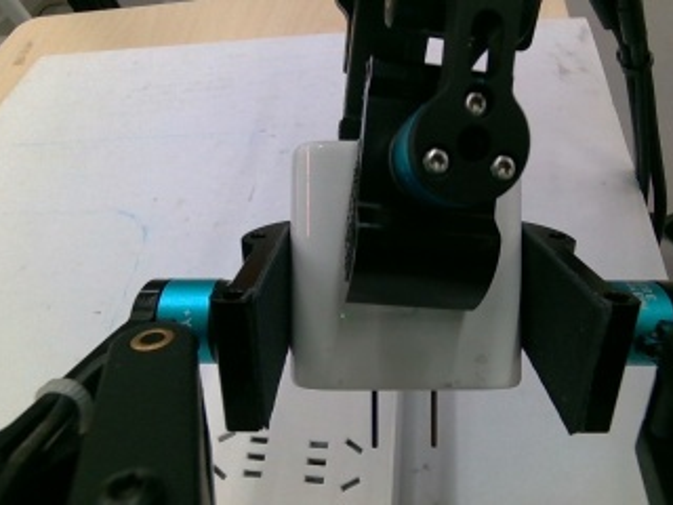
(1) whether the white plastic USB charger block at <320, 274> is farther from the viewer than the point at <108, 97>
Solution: No.
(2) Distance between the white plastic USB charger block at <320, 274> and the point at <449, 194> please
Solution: About 28 millimeters, straight-line.
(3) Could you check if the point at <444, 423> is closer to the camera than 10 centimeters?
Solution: No.
